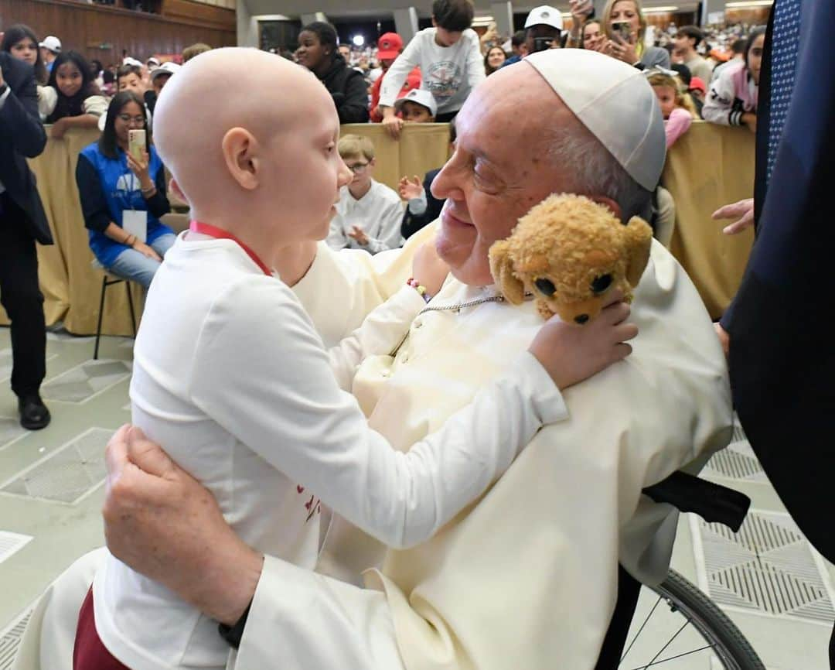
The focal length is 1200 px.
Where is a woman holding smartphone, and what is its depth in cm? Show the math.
Position in the image: (125, 194)
Edge pixels: (117, 95), (132, 281)
Size in pixels = √((132 - 117)² + (281 - 95)²) = 187 px
Real size ≈ 72.2 cm
Distance = focal length × real size / size in pixels = 1200 × 72.2 / 187 = 463.3 cm
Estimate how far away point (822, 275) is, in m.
1.194
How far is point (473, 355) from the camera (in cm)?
164.5
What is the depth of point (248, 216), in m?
1.468
